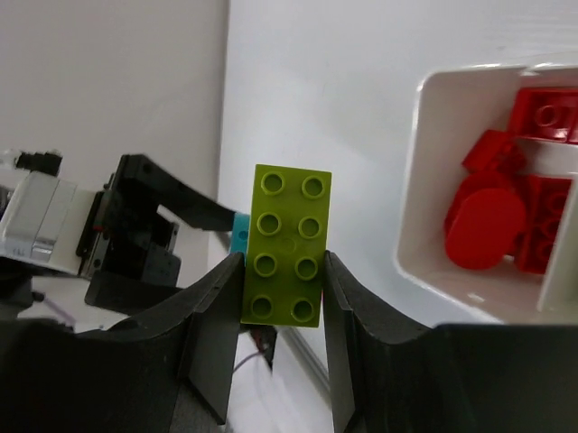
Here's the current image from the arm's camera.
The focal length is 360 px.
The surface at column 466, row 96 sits 235 mm from the camera.
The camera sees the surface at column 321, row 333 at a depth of 529 mm.
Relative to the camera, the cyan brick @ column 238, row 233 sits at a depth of 282 mm.
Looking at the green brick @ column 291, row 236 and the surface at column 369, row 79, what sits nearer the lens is the green brick @ column 291, row 236.
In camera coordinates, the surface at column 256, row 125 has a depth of 652 mm.
